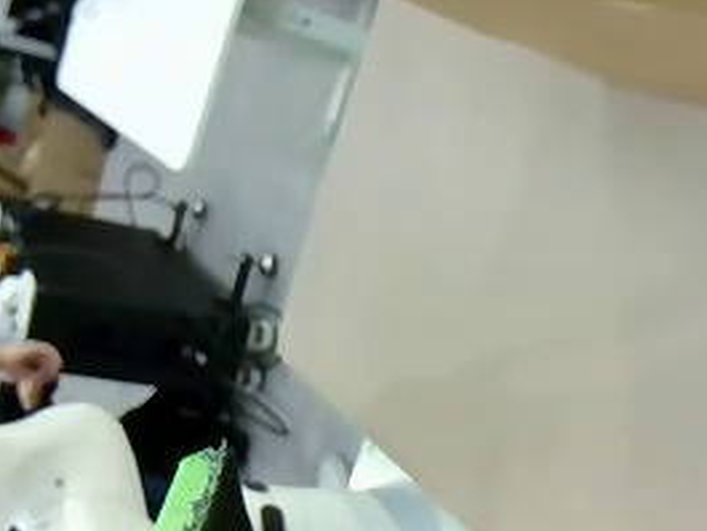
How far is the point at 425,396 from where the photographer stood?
30.84 inches

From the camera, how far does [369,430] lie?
33.34 inches

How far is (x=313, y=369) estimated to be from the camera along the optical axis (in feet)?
3.110

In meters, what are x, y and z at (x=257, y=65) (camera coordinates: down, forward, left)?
(-0.785, 3.779, 0.388)

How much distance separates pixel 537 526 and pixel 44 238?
111.82 inches

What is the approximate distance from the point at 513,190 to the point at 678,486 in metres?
0.273

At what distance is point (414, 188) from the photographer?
2.782 feet

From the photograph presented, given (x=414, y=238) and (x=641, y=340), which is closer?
(x=641, y=340)

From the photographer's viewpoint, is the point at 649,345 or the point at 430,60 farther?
the point at 430,60

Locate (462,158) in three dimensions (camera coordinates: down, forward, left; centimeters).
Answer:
(-8.8, 79.6, -9.0)

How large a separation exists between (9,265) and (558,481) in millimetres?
2664

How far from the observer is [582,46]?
532 millimetres

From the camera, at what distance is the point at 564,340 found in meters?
0.655

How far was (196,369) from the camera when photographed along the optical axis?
305.6 cm

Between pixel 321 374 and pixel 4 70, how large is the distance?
23.467ft

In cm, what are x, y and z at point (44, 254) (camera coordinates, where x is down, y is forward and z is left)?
(-2.9, 304.7, 100.5)

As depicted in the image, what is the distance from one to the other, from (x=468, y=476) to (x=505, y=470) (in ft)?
0.140

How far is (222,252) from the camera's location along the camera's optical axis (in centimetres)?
372.2

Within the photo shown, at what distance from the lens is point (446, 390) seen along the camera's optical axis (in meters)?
0.757

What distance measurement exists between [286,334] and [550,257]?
1.322 feet
